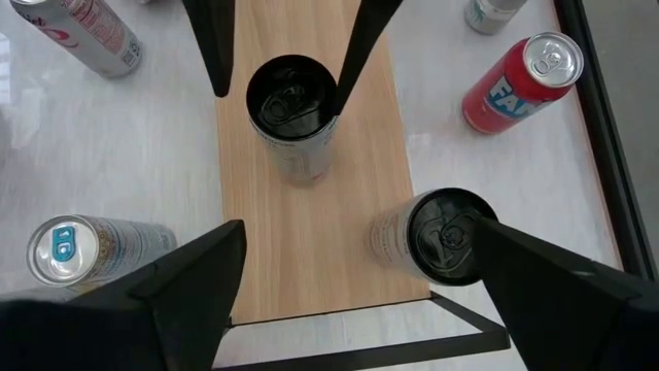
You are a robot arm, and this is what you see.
To be aimed dead at the tall can located at (291, 89), I should move in my camera view up.
Distance from the claw tips to the black lid located at (447, 211) is estimated at 99 millimeters.
The along-axis distance from the fingertips to the tall can located at (291, 89) works out to 109 millimeters.
Relative to the jaws, the side-to-side position of the tall can located at (291, 89) is 34 millimeters to the left.
